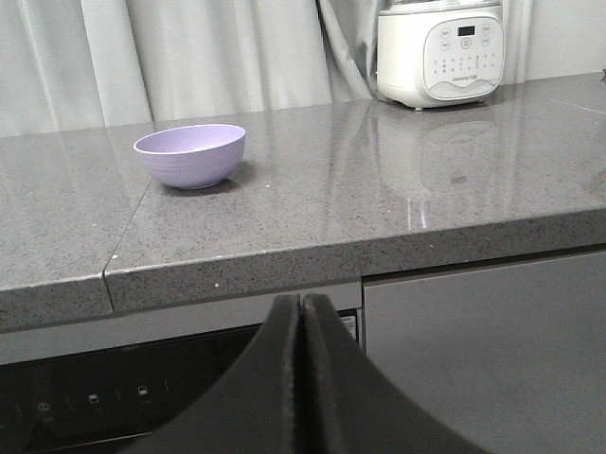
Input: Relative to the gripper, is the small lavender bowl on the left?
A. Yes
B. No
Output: A.
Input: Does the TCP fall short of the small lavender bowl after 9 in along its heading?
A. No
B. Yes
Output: B.
